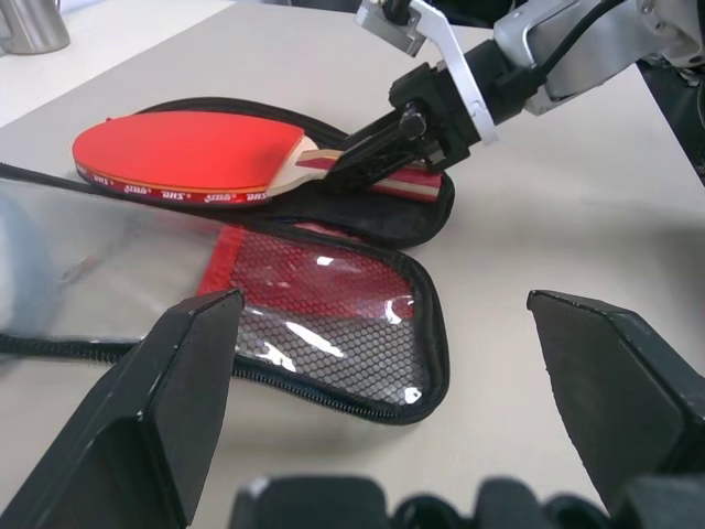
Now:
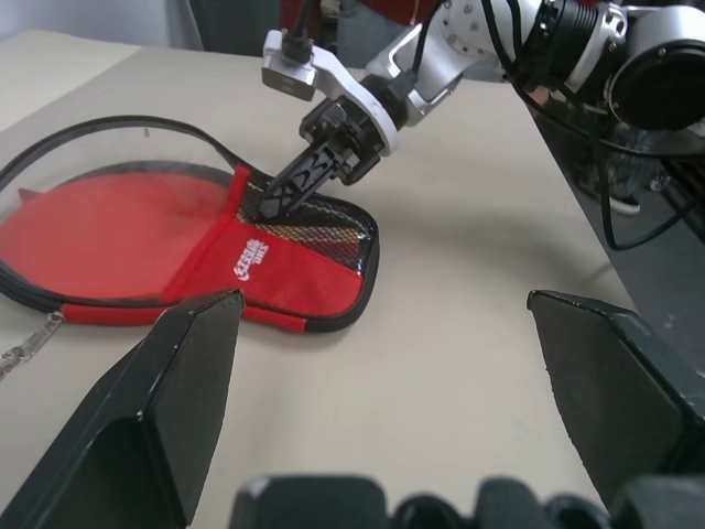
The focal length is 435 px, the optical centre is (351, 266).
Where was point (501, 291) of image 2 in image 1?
[577, 246]
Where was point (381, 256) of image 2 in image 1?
[454, 202]
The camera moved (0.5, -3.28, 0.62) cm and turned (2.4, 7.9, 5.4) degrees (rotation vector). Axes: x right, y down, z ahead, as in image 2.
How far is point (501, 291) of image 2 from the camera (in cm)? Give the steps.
Same point in image 1: (577, 246)
Lens distortion: small
With the camera's turn undone = (577, 246) rotated by (-2.4, -7.9, -5.4) degrees = (503, 248)
Disparity in y = 248 - 291 = -43 px
Pixels from centre = 248 - 266 = -18 px
Depth = (focal length · move down - pixels from centre · move ahead) / disparity = (435 · (-3.28) - (-18) · 0.62) / (-43) = (-1426.8 - (-11.16)) / (-43) = -1415.64 / (-43) = 32.9 cm
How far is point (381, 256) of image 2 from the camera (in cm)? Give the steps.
Same point in image 1: (454, 202)
Lens distortion: small
With the camera's turn undone = (454, 202) rotated by (-2.4, -7.9, -5.4) degrees = (387, 215)
Disparity in y = 215 - 256 = -41 px
Pixels from centre = 215 - 266 = -51 px
Depth = (focal length · move down - pixels from centre · move ahead) / disparity = (435 · (-3.28) - (-51) · 0.62) / (-41) = (-1426.8 - (-31.62)) / (-41) = -1395.18 / (-41) = 34.0 cm
